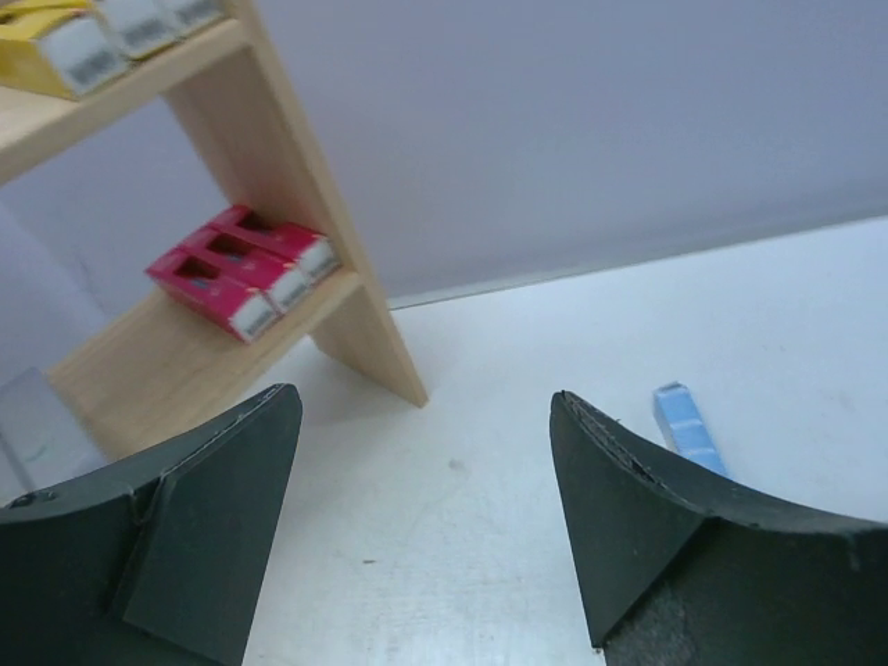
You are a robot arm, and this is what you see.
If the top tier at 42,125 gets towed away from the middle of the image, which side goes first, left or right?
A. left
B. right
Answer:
A. left
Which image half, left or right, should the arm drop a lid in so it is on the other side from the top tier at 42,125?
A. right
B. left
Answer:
A. right
